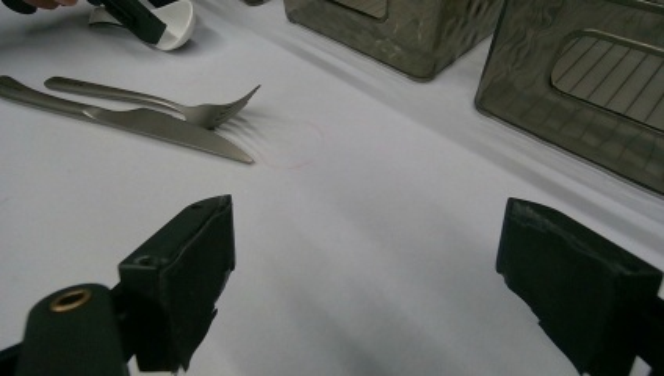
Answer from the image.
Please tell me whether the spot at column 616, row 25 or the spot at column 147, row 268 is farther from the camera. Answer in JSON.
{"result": "spot at column 616, row 25"}
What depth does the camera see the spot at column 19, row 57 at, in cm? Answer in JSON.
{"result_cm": 29.0}
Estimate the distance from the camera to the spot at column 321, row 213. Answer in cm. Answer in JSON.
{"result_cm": 16.8}
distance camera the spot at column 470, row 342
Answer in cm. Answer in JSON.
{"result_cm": 12.7}
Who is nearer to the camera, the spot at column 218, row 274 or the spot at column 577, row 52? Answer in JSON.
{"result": "spot at column 218, row 274"}
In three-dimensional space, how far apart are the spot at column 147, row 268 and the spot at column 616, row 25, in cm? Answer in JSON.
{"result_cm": 18.2}
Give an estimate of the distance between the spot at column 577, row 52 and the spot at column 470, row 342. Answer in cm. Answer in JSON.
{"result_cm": 21.5}
